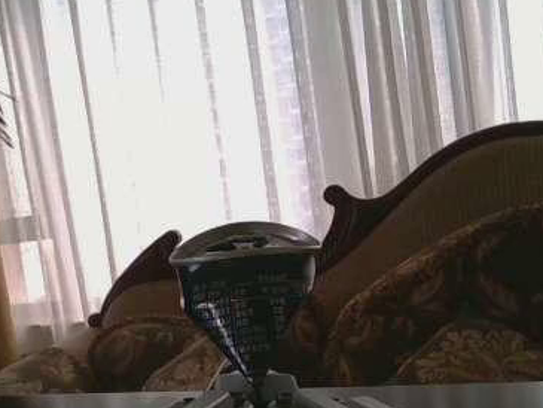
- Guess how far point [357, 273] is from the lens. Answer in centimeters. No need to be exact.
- Approx. 173 cm.
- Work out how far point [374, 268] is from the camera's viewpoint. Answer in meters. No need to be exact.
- Approx. 1.71 m.
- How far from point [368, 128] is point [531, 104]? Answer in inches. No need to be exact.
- Approx. 23 in.
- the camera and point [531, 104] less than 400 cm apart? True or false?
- True.
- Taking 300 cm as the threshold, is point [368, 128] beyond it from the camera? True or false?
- False.
